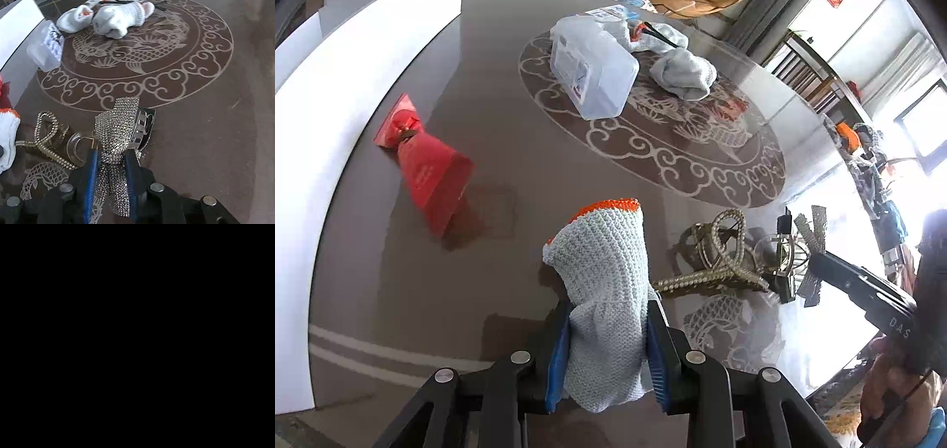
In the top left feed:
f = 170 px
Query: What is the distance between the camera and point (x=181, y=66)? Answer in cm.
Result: 21.5 cm
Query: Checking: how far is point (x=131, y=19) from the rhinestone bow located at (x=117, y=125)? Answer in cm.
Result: 20.6 cm
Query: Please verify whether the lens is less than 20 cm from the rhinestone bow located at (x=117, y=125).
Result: yes
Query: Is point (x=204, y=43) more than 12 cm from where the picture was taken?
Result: yes
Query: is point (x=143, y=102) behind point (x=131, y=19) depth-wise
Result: no
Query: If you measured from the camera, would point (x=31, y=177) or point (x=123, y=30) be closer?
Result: point (x=31, y=177)
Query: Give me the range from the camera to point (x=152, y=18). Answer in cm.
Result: 29.0 cm
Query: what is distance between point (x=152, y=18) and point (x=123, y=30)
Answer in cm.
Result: 8.0 cm
